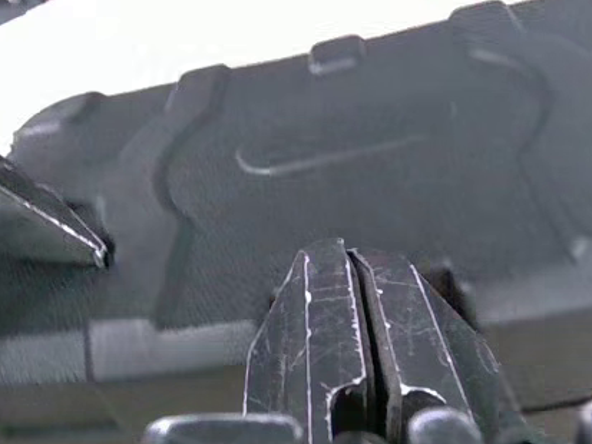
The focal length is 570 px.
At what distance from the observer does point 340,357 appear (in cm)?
6.4

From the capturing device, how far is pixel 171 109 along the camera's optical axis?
18.1 cm

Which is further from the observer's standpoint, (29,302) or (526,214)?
(29,302)

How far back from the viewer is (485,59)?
16.0cm

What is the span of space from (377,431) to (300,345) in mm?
13

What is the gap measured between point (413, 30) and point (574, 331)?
0.119m

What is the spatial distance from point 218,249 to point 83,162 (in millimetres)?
66

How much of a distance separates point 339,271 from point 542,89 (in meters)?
0.087

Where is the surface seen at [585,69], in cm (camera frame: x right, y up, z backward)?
(7.3, 3.9, -14.3)

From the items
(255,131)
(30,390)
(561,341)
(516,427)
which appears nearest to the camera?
(516,427)

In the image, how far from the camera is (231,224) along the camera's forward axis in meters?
0.140

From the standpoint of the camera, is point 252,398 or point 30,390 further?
point 30,390

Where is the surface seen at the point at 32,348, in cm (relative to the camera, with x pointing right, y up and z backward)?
(-6.1, -2.9, -12.9)

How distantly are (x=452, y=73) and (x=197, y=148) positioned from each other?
0.074 m

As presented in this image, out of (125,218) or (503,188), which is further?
(125,218)

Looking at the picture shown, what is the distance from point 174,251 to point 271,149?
38mm

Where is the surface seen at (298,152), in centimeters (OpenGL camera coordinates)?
(0.1, 1.8, -14.8)

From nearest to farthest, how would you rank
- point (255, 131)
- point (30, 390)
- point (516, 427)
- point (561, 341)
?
point (516, 427) → point (561, 341) → point (30, 390) → point (255, 131)

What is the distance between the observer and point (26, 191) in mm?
144

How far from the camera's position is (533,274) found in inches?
3.92

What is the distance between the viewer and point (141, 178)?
160 mm

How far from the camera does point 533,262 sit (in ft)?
0.329

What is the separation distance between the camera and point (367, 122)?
151 mm
